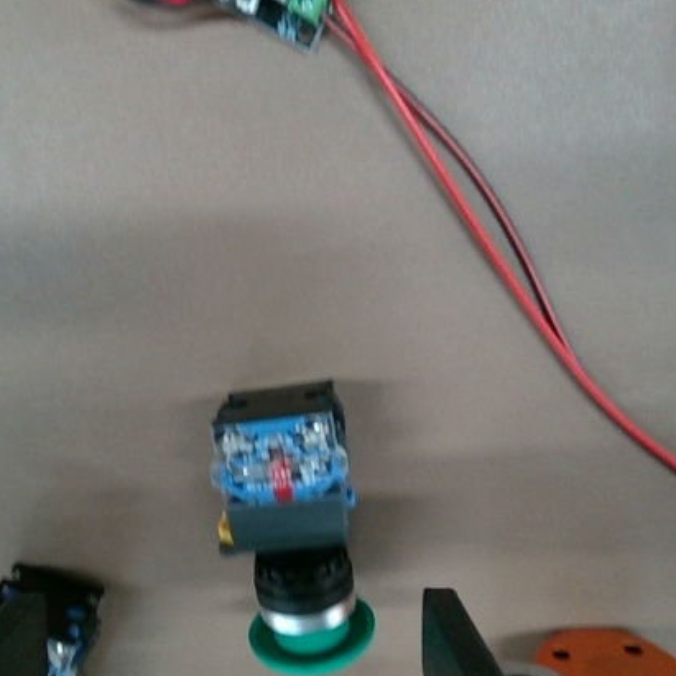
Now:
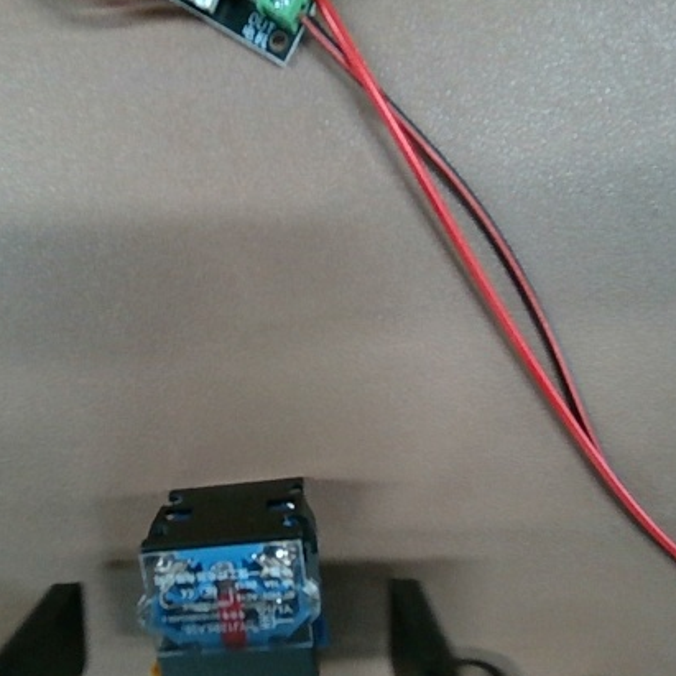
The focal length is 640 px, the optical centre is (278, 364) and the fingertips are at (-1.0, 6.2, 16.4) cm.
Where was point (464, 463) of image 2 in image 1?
[462, 364]
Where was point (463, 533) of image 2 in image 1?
[464, 424]
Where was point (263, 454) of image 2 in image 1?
[301, 362]
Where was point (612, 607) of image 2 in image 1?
[587, 482]
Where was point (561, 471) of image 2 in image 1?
[540, 369]
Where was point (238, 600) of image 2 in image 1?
[286, 462]
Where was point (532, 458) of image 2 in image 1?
[516, 359]
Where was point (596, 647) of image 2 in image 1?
[575, 515]
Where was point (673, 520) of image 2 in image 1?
[631, 407]
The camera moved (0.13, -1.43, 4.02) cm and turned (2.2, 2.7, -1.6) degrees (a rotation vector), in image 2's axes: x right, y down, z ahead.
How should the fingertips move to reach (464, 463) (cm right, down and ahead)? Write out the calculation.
Same point in image 1: (462, 364)
Lens distortion: small
Corrected for the turn = (462, 364) rotated by (-2.2, -2.7, 1.6) degrees = (429, 393)
Shift in y = 393 - 463 = -70 px
Pixels from centre = 393 - 364 = 29 px
Depth = (focal length * move down - pixels from centre * move ahead) / shift = (640 * (-1.43) - 29 * 4.02) / (-70) = (-915.2 - 116.58) / (-70) = -1031.78 / (-70) = 14.7 cm
Right of the camera = (x - centre x) * depth / focal length = (464 - 278) * 14.7 / 640 = 4.3 cm
Down from the camera = (y - centre y) * depth / focal length = (463 - 364) * 14.7 / 640 = 2.3 cm
From the fingertips = (right, down, depth) - fingertips = (4.3, 2.3, 14.7) - (-1.0, 6.2, 16.4) = (5.3, -3.9, -1.7) cm
Between the fingers? no
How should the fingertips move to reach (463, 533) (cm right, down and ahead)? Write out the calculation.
Same point in image 1: (464, 424)
Lens distortion: small
Corrected for the turn = (464, 424) rotated by (-2.2, -2.7, 1.6) degrees = (430, 453)
Shift in y = 453 - 533 = -80 px
Pixels from centre = 453 - 364 = 89 px
Depth = (focal length * move down - pixels from centre * move ahead) / shift = (640 * (-1.43) - 89 * 4.02) / (-80) = (-915.2 - 357.78) / (-80) = -1272.98 / (-80) = 15.9 cm
Right of the camera = (x - centre x) * depth / focal length = (463 - 278) * 15.9 / 640 = 4.6 cm
Down from the camera = (y - centre y) * depth / focal length = (533 - 364) * 15.9 / 640 = 4.2 cm
From the fingertips = (right, down, depth) - fingertips = (4.6, 4.2, 15.9) - (-1.0, 6.2, 16.4) = (5.6, -2.0, -0.5) cm
Between the fingers? no
